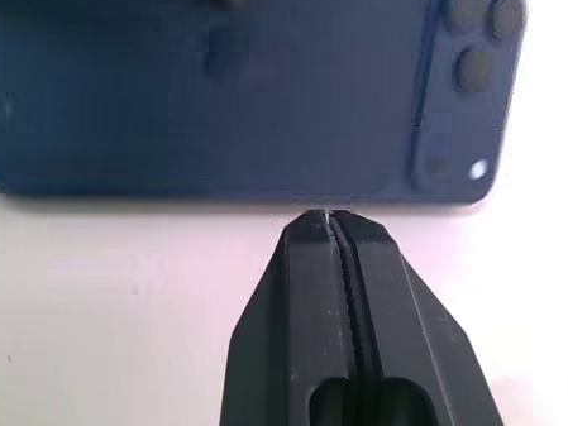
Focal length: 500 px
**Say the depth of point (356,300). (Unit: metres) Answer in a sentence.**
Point (356,300) has a depth from the camera of 0.068 m.

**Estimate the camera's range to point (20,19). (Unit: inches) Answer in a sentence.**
Looking through the camera, point (20,19) is about 4.2 in away.

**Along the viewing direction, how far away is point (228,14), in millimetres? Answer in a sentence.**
From where the picture was taken, point (228,14) is about 125 mm away.

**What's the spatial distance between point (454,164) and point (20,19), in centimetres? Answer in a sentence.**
Taking depth into account, point (454,164) and point (20,19) are 14.4 cm apart.

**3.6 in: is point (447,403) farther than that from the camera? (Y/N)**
N

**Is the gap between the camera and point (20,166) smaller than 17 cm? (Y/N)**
Y

